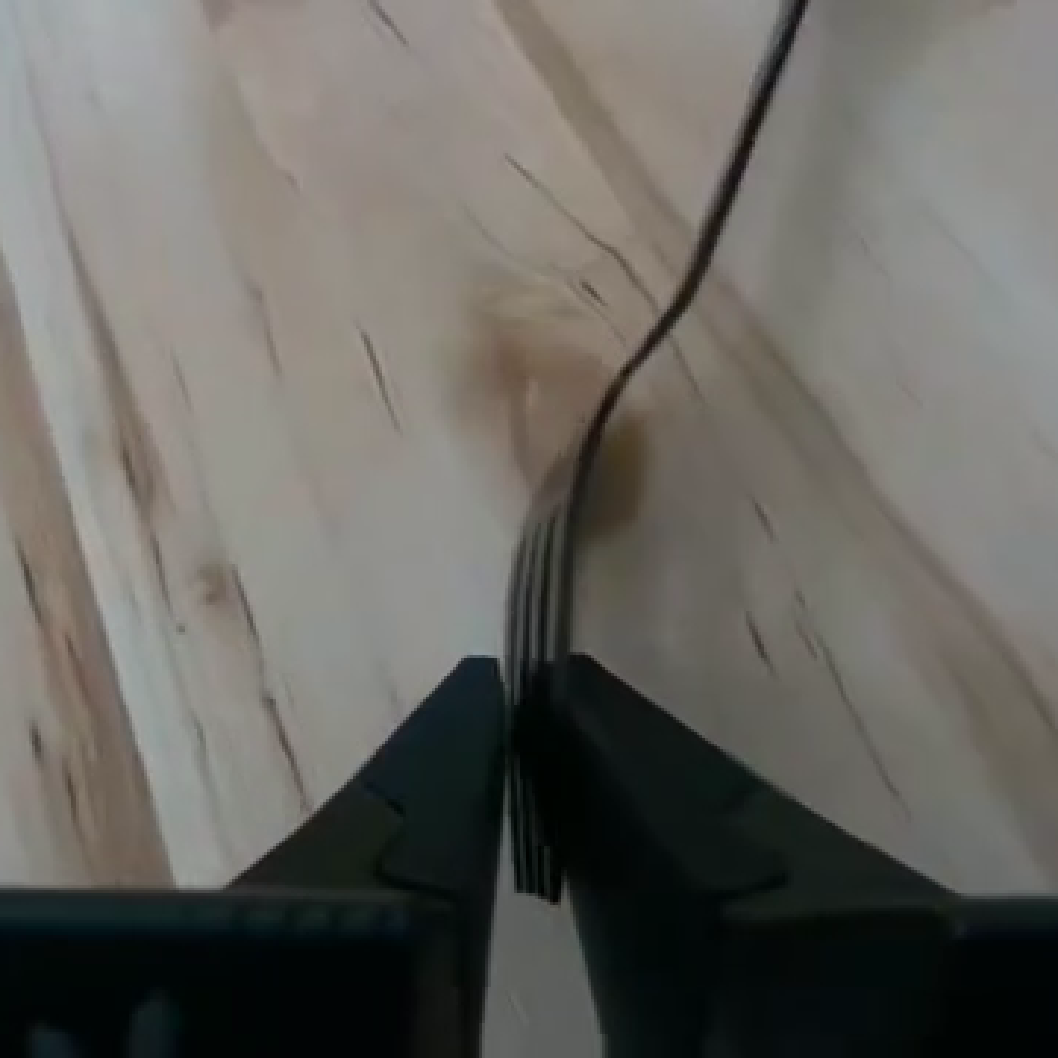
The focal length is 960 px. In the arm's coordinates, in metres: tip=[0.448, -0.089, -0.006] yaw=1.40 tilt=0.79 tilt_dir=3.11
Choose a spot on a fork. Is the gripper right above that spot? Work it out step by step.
Fork: pixel (545, 571)
Where the gripper would land: (538, 705)
Offset right in the picture: about 0.001 m
Offset up in the picture: about 0.016 m
Picture right, in the arm's axes = (cos(yaw), sin(yaw)) = (cos(1.40), sin(1.40)) = (0.170, 0.985)
Picture up, in the arm's axes = (-sin(yaw), cos(yaw)) = (-0.985, 0.170)
Move = offset right * picture right + offset up * picture up = 0.001 * (0.170, 0.985) + 0.016 * (-0.985, 0.170) = (-0.016, 0.004) m
New position = tip + move = (0.448, -0.089) + (-0.016, 0.004) = (0.432, -0.085) m
Length of the move = sqrt((-0.016)^2 + 0.004^2) = 0.016 m
Lined up (within 0.02 m)? 0.016 < 0.02, so yes
